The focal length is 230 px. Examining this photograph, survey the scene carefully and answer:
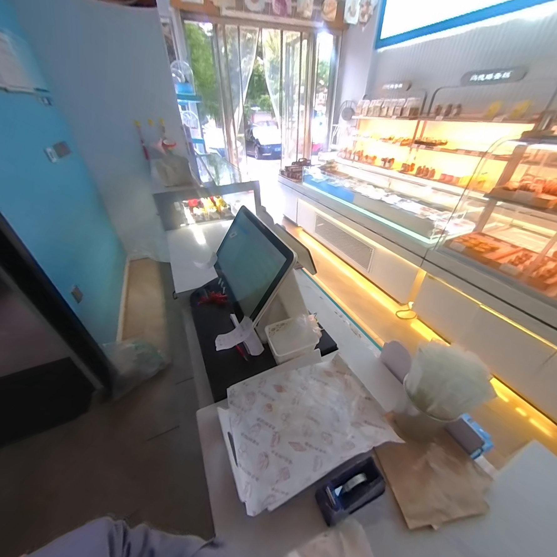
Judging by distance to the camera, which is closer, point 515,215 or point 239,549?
point 239,549

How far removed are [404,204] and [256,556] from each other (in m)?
2.797

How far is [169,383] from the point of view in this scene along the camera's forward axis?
1665 millimetres

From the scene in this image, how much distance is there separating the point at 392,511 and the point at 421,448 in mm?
167

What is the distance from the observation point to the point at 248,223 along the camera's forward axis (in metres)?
0.704

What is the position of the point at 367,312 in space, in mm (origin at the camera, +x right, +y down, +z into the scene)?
(989, 372, 2592)

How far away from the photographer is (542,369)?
1.387 meters

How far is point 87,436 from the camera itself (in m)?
1.441

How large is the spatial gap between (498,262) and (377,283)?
100.7 centimetres

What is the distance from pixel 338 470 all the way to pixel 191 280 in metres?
1.496

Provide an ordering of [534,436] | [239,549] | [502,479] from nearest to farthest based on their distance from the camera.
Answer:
[239,549] < [502,479] < [534,436]

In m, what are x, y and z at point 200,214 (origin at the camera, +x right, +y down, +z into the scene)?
(-0.613, -0.502, 1.848)

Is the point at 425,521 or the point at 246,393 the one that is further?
the point at 246,393

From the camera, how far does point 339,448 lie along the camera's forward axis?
54.6 cm

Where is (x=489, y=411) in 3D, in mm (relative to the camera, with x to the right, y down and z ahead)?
(1546, 974, 1713)

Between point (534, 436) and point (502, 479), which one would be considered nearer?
point (502, 479)

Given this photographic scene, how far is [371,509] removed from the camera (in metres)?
0.480

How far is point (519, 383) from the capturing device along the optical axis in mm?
1490

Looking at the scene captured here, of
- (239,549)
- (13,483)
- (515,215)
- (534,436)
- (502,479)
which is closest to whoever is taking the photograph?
(239,549)

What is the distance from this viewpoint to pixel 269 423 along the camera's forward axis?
60.9cm

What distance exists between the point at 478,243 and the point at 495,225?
2.242ft

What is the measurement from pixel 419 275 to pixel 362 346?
5.067 feet

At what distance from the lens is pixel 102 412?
1497mm
